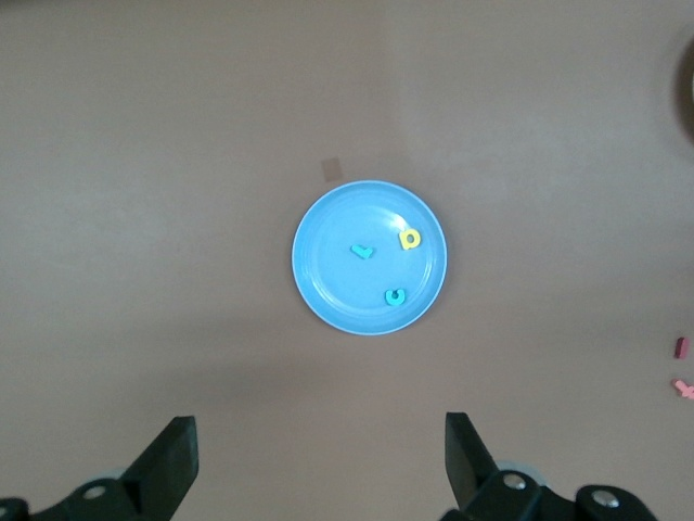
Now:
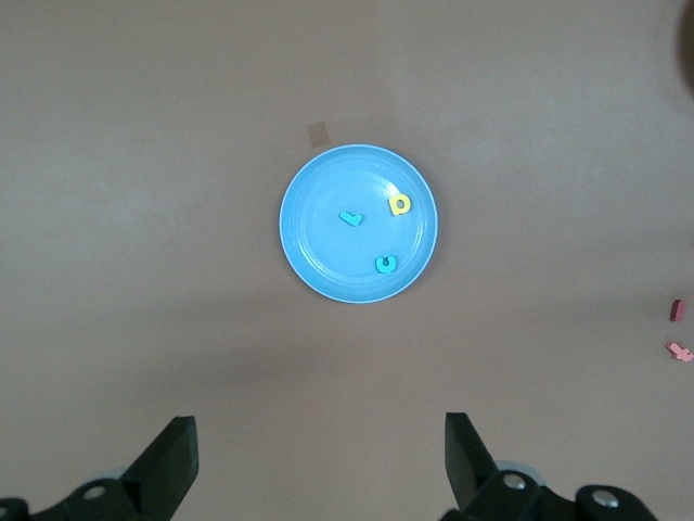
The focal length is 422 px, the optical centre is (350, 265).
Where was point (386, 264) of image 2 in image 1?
[395, 297]
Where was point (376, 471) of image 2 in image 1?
[382, 504]
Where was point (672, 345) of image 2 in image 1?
[678, 382]
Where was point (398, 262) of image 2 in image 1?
[407, 295]
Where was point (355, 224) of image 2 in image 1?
[365, 257]
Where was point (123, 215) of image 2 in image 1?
[138, 243]
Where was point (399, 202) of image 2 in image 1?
[409, 237]
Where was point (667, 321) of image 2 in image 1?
[672, 358]
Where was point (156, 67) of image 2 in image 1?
[177, 103]
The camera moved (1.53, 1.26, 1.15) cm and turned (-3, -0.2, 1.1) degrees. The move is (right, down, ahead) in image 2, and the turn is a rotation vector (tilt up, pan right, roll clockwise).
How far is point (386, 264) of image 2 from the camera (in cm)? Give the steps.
Same point in image 1: (395, 297)
Lens distortion: small
With the camera's turn undone = (395, 297) rotated by (3, 0.2, -1.1) degrees = (397, 274)
Disparity in x = 397 - 386 = 11 px
Pixels from centre = 397 - 350 = 47 px
Depth = (focal length × move right - pixels from centre × move ahead) / disparity = (422 × 1.53 - 47 × 1.15) / 11 = (645.66 - 54.05) / 11 = 591.61 / 11 = 53.8 cm
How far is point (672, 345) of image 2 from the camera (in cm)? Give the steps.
Same point in image 1: (678, 382)
Lens distortion: small
With the camera's turn undone = (678, 382) rotated by (3, 0.2, -1.1) degrees = (678, 353)
Disparity in y = 353 - 345 = 8 px, too small to triangulate
Depth by eye ≈ 54.8 cm
